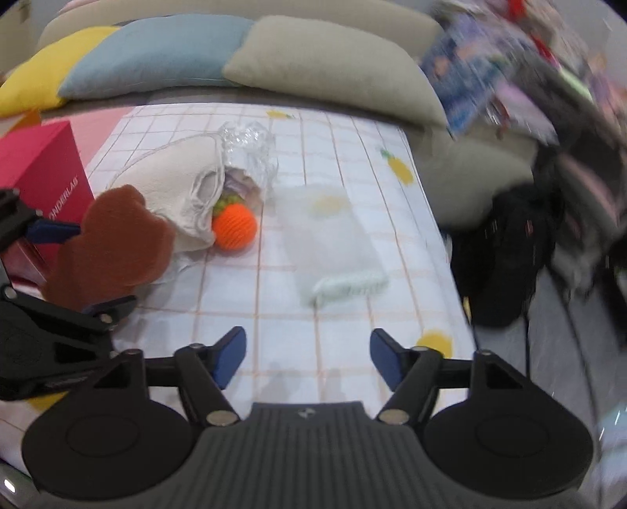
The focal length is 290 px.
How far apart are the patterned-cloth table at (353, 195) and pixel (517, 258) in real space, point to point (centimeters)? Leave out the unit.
52.8
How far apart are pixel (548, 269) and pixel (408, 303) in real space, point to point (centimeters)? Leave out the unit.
120.2
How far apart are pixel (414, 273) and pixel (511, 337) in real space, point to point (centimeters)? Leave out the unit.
72.6
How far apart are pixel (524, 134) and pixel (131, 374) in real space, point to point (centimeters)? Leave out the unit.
91.4
